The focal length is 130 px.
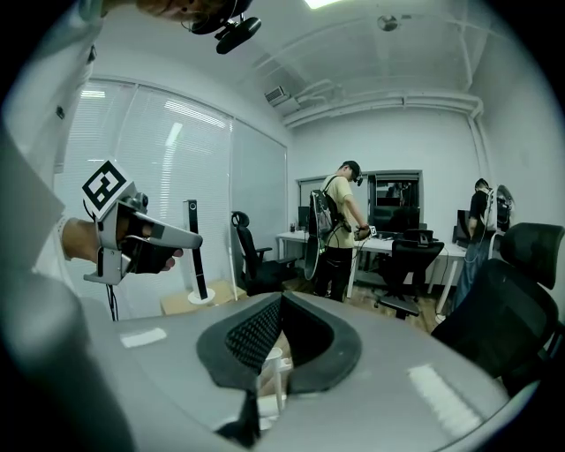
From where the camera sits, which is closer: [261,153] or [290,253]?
[261,153]

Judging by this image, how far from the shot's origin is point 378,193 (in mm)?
1887

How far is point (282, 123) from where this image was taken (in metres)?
2.182

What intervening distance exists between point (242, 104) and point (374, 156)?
83.90 inches

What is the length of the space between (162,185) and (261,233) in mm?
1359

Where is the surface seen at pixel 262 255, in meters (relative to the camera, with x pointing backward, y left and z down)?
(-1.815, 0.257, 0.394)

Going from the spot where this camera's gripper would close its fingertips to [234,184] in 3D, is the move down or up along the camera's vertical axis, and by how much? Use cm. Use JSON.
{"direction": "up", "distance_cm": 58.0}

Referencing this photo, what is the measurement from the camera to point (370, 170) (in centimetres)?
179.2

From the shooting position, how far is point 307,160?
2.391 m

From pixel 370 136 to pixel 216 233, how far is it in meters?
2.663

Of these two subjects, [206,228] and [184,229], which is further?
[206,228]

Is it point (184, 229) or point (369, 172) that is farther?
point (369, 172)

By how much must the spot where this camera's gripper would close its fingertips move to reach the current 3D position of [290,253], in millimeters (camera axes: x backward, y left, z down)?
(-2461, -194, 467)

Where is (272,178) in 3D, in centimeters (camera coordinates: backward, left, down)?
(-207.7, 14.4, -77.8)

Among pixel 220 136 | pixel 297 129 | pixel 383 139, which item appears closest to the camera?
pixel 220 136

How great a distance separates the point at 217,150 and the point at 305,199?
1826 mm

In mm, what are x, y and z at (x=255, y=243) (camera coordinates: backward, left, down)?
(-1874, 365, 229)

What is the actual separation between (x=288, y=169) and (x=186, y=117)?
1.790 metres

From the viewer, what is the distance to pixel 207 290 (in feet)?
3.717

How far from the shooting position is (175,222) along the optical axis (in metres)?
1.071

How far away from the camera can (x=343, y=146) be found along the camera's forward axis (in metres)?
1.964

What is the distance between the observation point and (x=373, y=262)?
6.637 ft

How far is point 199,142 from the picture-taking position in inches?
45.93

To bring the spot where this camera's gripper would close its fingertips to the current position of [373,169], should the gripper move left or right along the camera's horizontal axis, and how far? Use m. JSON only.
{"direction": "right", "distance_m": 1.453}

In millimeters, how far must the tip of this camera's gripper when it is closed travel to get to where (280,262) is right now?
1235

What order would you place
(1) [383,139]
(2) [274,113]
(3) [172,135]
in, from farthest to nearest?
(2) [274,113], (1) [383,139], (3) [172,135]

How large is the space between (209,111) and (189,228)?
1392mm
